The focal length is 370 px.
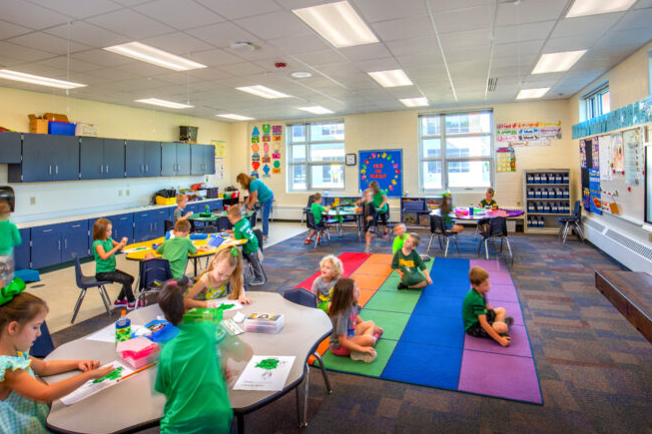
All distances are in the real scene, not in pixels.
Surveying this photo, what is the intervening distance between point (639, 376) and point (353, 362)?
2230 mm

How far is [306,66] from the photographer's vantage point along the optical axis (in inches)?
222

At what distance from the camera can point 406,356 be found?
3.25 metres

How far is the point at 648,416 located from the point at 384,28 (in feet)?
13.7

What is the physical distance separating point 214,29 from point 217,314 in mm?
3234

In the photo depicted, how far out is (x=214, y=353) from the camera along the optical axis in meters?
1.58

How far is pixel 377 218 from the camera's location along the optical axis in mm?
8721

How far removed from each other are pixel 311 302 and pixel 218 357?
1.20 metres

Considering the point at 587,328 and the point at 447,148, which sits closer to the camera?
the point at 587,328

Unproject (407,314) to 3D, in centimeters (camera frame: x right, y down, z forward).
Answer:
(94, 111, 417)

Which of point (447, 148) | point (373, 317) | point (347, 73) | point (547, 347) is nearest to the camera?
point (547, 347)

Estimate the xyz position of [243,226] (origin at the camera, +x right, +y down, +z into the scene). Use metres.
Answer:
(-1.14, 0.13, 5.19)

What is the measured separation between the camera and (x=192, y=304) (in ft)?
7.88

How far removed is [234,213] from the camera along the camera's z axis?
5.24m

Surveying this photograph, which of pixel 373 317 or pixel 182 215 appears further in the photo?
pixel 182 215

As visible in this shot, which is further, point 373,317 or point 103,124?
point 103,124

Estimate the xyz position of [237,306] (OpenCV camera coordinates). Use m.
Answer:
(-0.64, 0.65, 2.75)

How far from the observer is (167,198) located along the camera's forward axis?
940 cm

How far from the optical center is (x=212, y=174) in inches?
441

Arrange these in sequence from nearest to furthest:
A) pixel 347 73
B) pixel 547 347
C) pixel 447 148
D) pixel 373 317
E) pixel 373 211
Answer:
pixel 547 347, pixel 373 317, pixel 347 73, pixel 373 211, pixel 447 148

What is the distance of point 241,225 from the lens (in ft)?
17.0

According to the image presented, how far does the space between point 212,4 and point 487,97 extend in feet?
22.6

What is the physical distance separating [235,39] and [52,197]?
17.7 feet
